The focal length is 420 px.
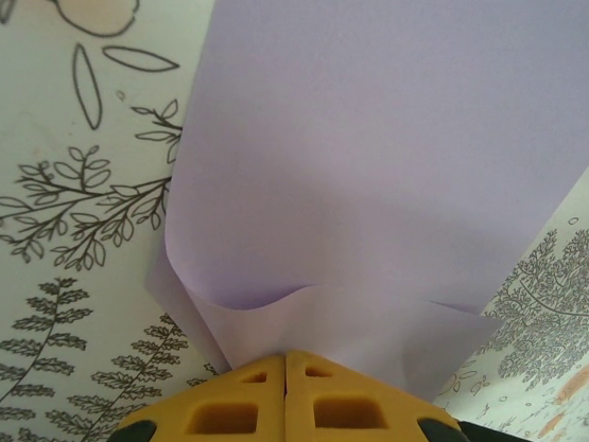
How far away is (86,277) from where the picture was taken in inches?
2.38

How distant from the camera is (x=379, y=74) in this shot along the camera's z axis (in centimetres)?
7.1

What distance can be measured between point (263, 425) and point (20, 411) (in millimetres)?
40

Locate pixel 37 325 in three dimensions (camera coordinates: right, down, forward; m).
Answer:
(-0.038, 0.016, 0.060)

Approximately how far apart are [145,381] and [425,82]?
0.075 meters

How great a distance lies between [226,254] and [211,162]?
0.058 ft

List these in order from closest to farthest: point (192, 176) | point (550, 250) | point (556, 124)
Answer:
point (192, 176) < point (556, 124) < point (550, 250)

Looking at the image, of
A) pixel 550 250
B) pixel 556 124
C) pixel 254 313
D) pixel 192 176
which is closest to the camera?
pixel 192 176

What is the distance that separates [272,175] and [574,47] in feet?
0.248

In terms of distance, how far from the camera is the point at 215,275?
7.3 centimetres

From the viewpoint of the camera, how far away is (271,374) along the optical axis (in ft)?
0.260

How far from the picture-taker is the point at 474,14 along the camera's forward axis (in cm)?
7.5

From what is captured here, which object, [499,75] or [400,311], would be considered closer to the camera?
[499,75]

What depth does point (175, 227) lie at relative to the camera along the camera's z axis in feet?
0.210

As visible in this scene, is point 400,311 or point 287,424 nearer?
point 287,424

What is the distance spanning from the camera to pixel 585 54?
0.315 feet

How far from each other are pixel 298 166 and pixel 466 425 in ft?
0.294

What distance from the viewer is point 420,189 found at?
91mm

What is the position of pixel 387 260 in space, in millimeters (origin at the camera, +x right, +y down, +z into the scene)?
(21, 9, 97)

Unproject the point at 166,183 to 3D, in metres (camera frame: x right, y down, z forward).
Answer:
(-0.019, -0.005, 0.060)

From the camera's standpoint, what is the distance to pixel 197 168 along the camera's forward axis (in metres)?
0.061

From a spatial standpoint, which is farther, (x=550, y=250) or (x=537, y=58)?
(x=550, y=250)

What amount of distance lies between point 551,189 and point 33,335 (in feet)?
0.417
